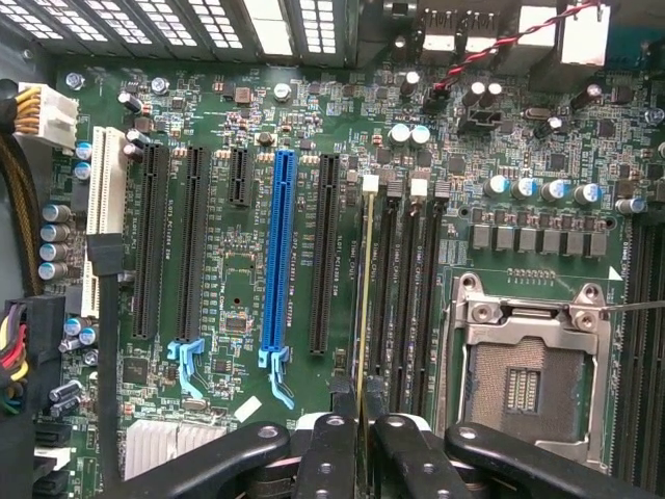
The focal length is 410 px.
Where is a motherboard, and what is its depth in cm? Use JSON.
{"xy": [322, 231], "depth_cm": 18.4}
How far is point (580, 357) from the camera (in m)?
0.184
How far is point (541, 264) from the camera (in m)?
0.188
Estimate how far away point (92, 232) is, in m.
0.181
